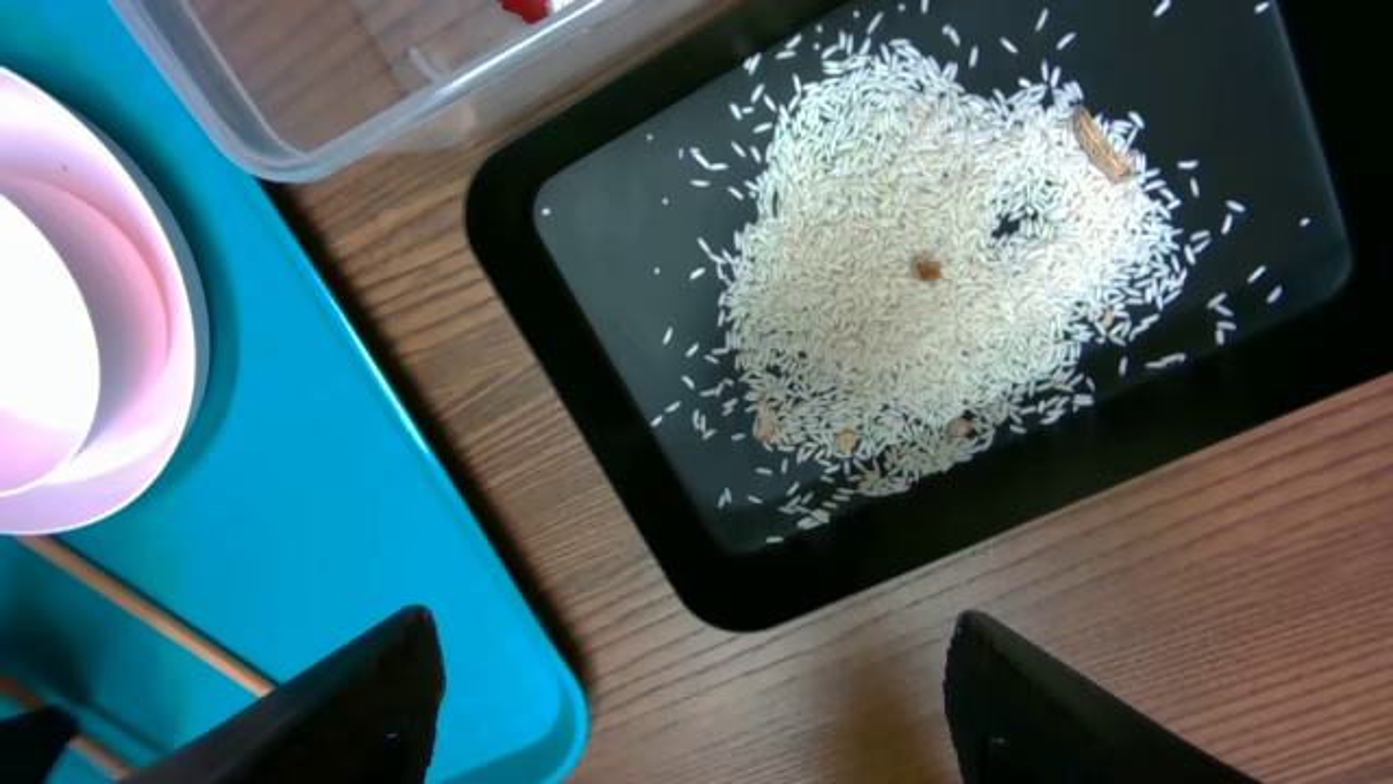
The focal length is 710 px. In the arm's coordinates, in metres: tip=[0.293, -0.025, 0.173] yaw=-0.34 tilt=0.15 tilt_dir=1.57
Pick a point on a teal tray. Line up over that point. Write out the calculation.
Teal tray: pixel (301, 530)
Where the gripper would land: (716, 345)
Offset right in the picture ≈ -0.177 m
Offset up in the picture ≈ -0.086 m
Picture right, in the arm's axes = (cos(yaw), sin(yaw)) = (cos(-0.34), sin(-0.34)) = (0.943, -0.333)
Picture up, in the arm's axes = (-sin(yaw), cos(yaw)) = (0.333, 0.943)
Move = offset right × picture right + offset up × picture up = -0.177 × (0.943, -0.333) + (-0.086) × (0.333, 0.943) = (-0.196, -0.022) m
Target = tip + move = (0.293, -0.025) + (-0.196, -0.022) = (0.097, -0.047) m
Length of the move = √((-0.196)² + (-0.022)²) = 0.197 m
Lined up before the move (within 0.02 m)? 0.197 ≥ 0.02, so no
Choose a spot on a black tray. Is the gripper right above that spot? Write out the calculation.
Black tray: pixel (573, 227)
Where the gripper would land: (716, 345)
Offset right in the picture ≈ -0.053 m
Offset up in the picture ≈ 0.043 m
Picture right, in the arm's axes = (cos(yaw), sin(yaw)) = (cos(-0.34), sin(-0.34)) = (0.943, -0.333)
Picture up, in the arm's axes = (-sin(yaw), cos(yaw)) = (0.333, 0.943)
Move = offset right × picture right + offset up × picture up = -0.053 × (0.943, -0.333) + 0.043 × (0.333, 0.943) = (-0.036, 0.058) m
Target = tip + move = (0.293, -0.025) + (-0.036, 0.058) = (0.257, 0.033) m
Length of the move = √((-0.036)² + 0.058²) = 0.068 m
Lined up (within 0.02 m)? 0.068 ≥ 0.02, so no
